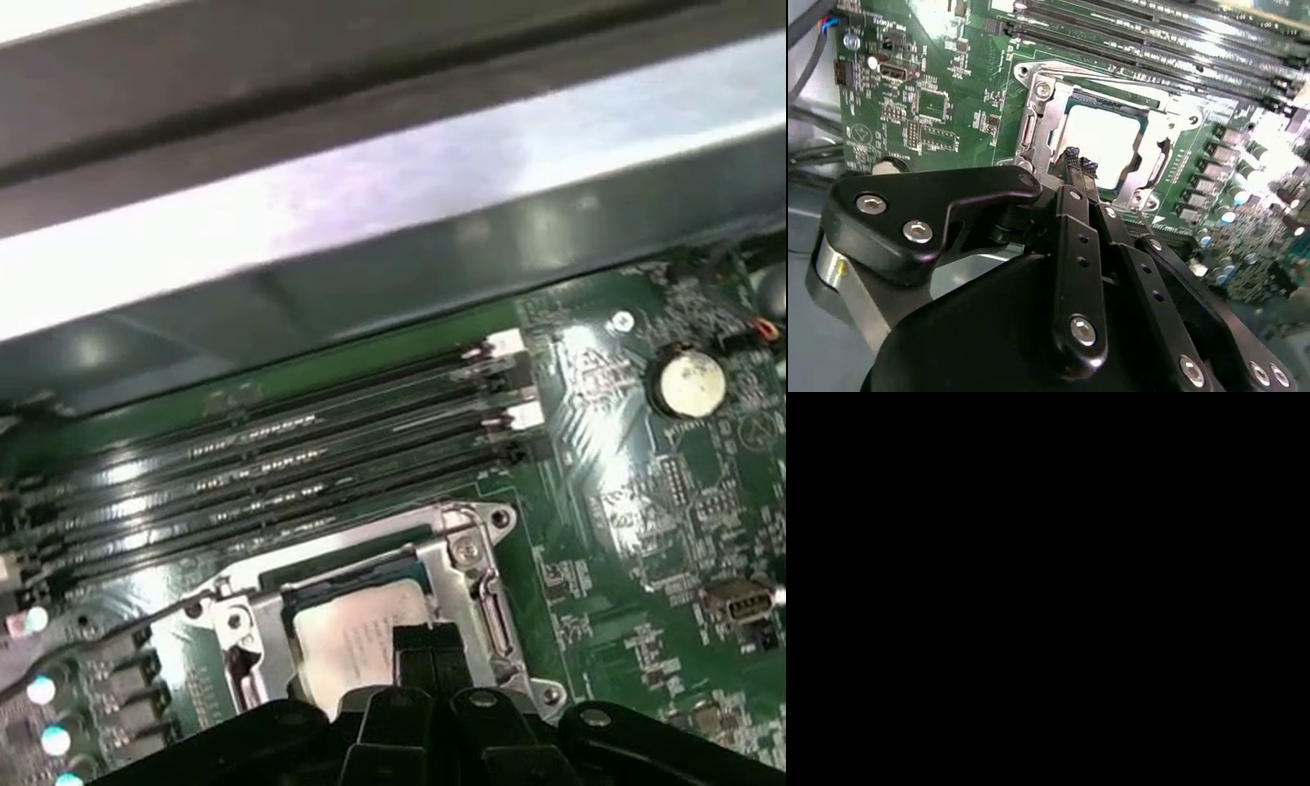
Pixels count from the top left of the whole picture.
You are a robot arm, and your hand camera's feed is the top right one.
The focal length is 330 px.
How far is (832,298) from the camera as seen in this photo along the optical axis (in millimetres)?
77

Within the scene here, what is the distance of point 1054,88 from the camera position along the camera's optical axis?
0.538 ft

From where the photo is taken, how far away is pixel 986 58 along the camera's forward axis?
0.163m

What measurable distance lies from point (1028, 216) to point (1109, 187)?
87 millimetres

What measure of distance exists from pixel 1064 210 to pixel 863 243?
0.203ft

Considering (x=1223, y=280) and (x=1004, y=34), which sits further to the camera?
(x=1223, y=280)

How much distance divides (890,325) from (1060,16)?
5.64 inches

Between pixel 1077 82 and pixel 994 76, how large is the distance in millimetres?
44

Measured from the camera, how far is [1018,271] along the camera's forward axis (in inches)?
3.15

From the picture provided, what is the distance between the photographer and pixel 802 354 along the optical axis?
15.2 cm

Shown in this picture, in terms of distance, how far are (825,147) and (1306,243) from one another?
1.030 ft

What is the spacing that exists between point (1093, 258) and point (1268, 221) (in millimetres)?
174

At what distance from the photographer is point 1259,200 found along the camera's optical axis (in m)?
0.195

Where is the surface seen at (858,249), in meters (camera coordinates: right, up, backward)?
(-0.040, -0.012, -0.068)

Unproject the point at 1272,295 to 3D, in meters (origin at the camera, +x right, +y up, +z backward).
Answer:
(0.161, -0.073, -0.230)

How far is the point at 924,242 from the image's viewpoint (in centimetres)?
6.9

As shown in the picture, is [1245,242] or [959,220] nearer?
[959,220]

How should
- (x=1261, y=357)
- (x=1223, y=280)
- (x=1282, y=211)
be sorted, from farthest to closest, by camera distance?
(x=1223, y=280) → (x=1282, y=211) → (x=1261, y=357)

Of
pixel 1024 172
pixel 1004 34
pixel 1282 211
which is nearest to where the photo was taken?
pixel 1024 172

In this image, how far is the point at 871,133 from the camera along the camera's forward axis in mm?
187

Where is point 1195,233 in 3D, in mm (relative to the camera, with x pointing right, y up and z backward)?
(96, -25, -210)

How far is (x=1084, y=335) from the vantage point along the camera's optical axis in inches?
2.42

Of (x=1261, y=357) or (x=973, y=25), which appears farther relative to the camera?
(x=973, y=25)
